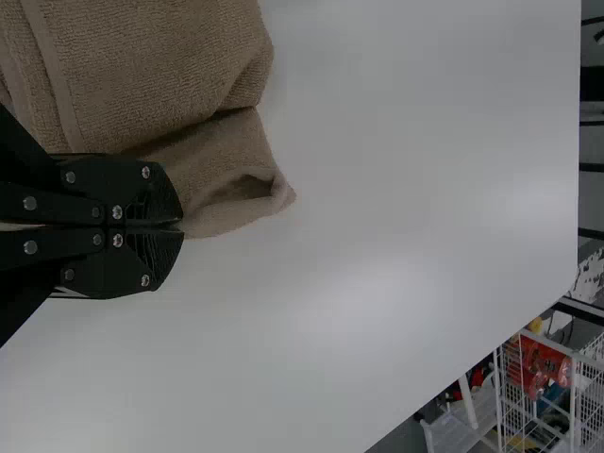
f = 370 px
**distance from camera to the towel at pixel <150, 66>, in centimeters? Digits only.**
24.0

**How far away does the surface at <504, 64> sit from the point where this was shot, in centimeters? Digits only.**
48.4

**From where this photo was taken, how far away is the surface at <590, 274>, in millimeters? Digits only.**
2550

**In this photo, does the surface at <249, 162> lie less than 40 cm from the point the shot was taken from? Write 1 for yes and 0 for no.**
1

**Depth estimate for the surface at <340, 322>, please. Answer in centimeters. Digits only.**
42.1

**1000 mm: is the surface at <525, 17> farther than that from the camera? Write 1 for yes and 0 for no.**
0

